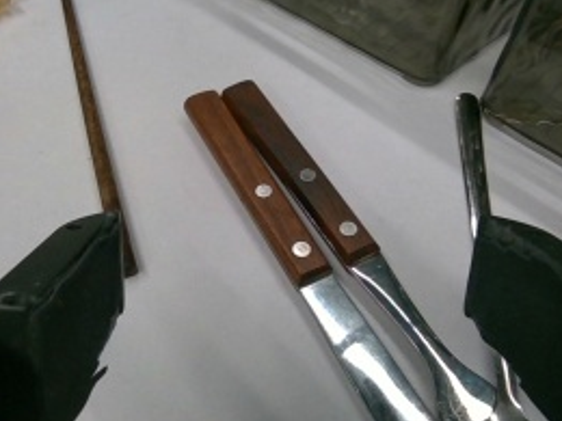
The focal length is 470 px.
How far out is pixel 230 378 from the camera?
13.6 centimetres

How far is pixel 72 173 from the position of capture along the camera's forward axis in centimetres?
18.3

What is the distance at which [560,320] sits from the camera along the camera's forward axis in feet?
0.248

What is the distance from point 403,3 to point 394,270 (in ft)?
0.374

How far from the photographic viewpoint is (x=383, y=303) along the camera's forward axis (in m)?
0.150

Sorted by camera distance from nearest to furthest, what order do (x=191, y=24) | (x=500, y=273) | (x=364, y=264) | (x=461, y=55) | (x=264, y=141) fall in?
(x=500, y=273)
(x=364, y=264)
(x=264, y=141)
(x=461, y=55)
(x=191, y=24)

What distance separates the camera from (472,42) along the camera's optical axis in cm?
21.5

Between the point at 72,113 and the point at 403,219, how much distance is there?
0.489 ft

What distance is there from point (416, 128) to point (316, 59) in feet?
0.204

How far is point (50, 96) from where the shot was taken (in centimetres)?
21.2

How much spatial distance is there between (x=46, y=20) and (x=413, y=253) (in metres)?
0.231

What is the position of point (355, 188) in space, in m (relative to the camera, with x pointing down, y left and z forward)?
(-0.008, -0.028, 0.180)

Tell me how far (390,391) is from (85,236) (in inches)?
3.73

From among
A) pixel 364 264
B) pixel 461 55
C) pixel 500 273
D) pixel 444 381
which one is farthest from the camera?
pixel 461 55

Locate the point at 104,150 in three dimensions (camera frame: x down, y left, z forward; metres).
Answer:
(-0.025, 0.073, 0.189)

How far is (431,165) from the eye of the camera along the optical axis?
187 mm

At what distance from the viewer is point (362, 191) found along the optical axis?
179mm

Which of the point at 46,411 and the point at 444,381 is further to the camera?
the point at 444,381

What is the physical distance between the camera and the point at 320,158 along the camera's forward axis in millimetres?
189

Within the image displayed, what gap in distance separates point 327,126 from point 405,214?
52 millimetres

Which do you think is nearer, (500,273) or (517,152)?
(500,273)

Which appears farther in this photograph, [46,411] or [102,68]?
[102,68]

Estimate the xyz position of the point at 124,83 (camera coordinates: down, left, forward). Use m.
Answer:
(-0.061, 0.075, 0.218)
